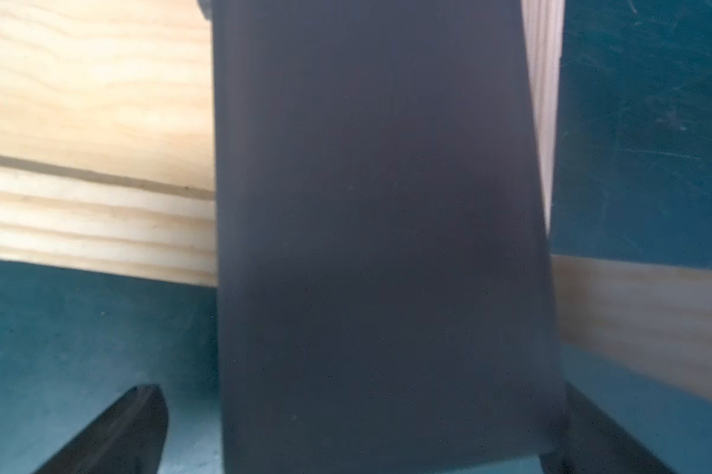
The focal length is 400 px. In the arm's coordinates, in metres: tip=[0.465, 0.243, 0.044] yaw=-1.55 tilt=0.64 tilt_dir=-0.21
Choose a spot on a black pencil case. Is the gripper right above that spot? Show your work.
Black pencil case: at (374, 156)
Where the gripper would land: (326, 377)
Error right in the picture ≈ 0.004 m
Error up in the picture ≈ 0.056 m
Picture right, in the arm's axes = (cos(yaw), sin(yaw)) = (cos(-1.55), sin(-1.55)) = (0.021, -1.000)
Picture up, in the arm's axes = (-sin(yaw), cos(yaw)) = (1.000, 0.021)
Move = error right × picture right + error up × picture up = 0.004 × (0.021, -1.000) + 0.056 × (1.000, 0.021) = (0.056, -0.003) m
Target = tip + move = (0.465, 0.243) + (0.056, -0.003) = (0.521, 0.240) m
Length of the move = √(0.056² + (-0.003)²) = 0.056 m
Lined up (within 0.02 m)? 0.056 ≥ 0.02, so no
